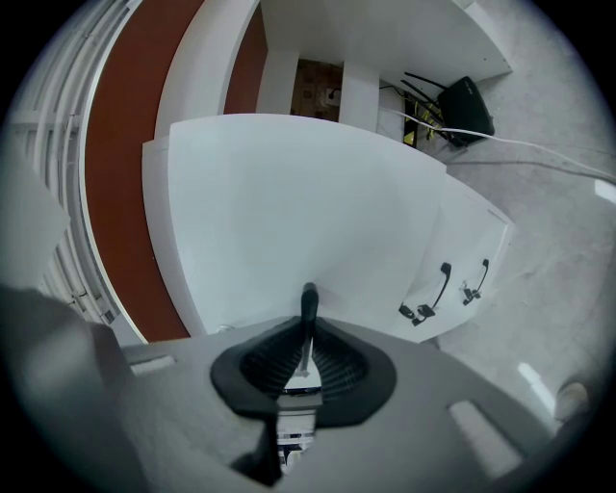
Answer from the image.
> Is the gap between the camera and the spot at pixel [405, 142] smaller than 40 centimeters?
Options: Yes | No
No
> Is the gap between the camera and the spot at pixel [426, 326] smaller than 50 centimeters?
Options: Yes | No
Yes
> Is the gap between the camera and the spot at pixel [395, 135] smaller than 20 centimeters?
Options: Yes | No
No
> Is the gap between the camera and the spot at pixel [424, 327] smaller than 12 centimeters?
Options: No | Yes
No
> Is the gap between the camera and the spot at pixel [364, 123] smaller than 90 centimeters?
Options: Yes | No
Yes
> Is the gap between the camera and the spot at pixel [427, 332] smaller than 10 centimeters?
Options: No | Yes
No
